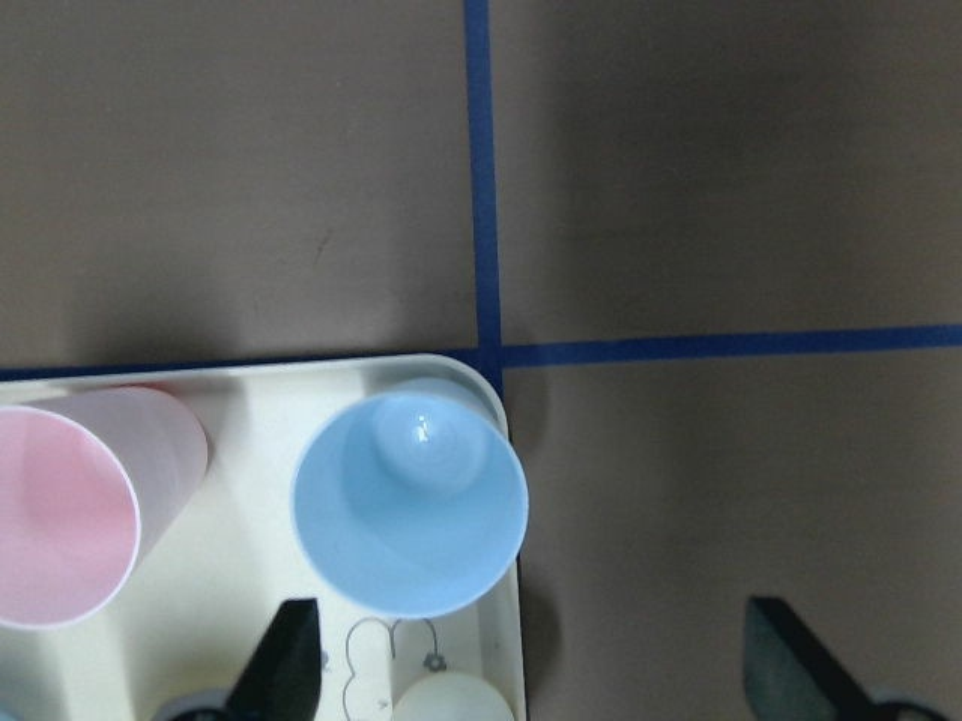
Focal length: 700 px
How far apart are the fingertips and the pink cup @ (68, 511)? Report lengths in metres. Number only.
0.212
